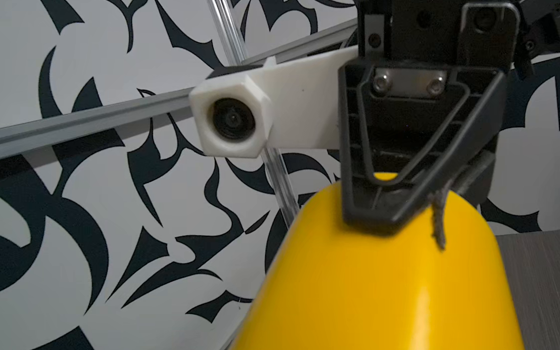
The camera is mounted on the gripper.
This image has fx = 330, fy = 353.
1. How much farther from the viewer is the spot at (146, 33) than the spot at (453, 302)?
61.7 centimetres.
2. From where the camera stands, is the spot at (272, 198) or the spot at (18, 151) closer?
The spot at (18, 151).
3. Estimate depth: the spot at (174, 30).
74.1 centimetres.
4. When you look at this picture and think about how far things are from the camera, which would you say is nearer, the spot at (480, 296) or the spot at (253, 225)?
The spot at (480, 296).
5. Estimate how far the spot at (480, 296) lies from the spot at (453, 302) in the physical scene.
1.0 centimetres.
